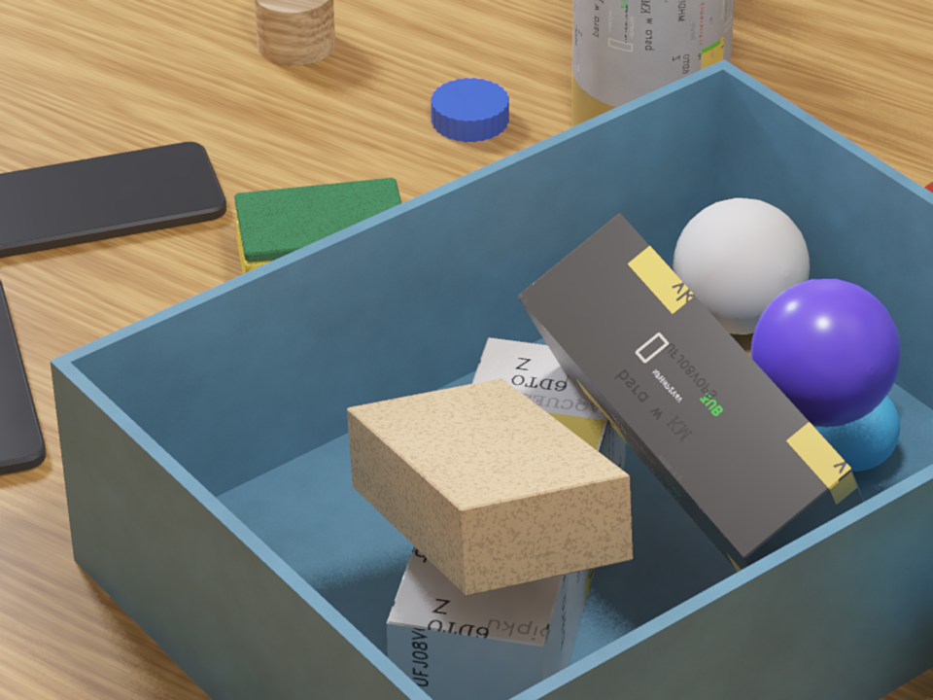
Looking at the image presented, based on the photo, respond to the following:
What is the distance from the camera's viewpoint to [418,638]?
1267mm

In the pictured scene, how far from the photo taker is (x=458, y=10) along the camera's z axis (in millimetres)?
1785

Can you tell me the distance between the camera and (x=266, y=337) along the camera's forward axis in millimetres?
1400

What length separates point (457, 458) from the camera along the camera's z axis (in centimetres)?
124.8

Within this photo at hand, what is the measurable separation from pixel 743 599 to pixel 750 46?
1.989 ft

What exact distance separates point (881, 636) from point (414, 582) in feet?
0.67

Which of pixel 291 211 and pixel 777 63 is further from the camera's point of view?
pixel 777 63

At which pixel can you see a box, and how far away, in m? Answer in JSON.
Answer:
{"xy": [687, 397], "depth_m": 1.285}

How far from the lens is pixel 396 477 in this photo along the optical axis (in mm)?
1265

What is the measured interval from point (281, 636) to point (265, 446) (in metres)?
0.21

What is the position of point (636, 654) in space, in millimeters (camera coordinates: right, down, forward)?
(68, 121, 1187)

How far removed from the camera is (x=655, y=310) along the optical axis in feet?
4.28

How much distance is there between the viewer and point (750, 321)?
1.44 m

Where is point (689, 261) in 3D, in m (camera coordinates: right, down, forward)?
(0.108, -0.043, 1.442)

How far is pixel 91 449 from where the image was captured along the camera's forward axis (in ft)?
4.36

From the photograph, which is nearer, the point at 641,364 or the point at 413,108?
the point at 641,364

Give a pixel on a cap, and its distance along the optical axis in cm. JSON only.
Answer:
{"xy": [469, 110], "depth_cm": 167.4}

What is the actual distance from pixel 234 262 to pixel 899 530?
18.17 inches

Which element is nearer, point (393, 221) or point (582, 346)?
point (582, 346)
